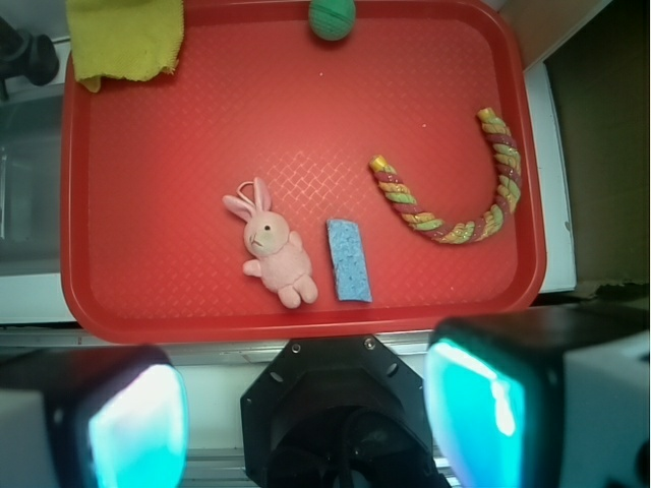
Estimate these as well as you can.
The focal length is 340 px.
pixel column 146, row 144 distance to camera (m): 0.288
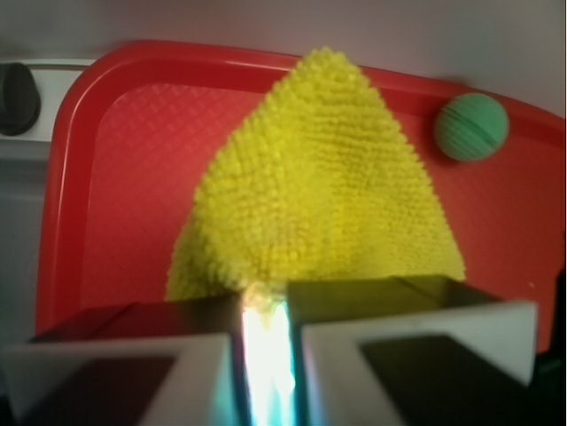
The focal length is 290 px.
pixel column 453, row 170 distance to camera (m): 0.192
